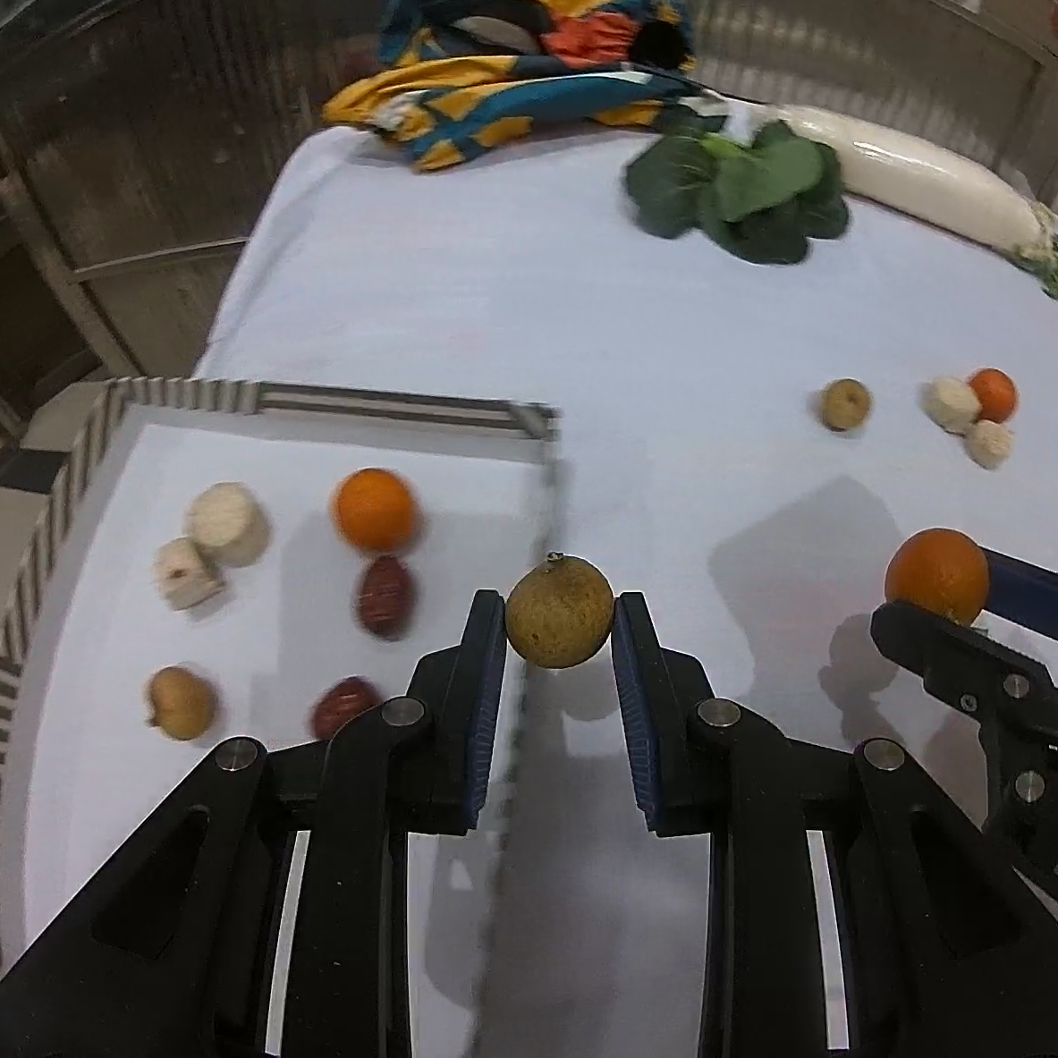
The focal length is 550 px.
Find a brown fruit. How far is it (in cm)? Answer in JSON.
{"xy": [385, 588], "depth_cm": 18.1}
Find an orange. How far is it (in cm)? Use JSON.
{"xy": [937, 571], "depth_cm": 11.9}
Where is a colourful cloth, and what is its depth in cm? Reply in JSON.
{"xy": [500, 46], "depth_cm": 38.8}
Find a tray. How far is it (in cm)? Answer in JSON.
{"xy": [103, 615], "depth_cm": 18.1}
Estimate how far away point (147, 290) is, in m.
0.728
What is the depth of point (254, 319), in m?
0.273
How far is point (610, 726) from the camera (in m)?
0.175
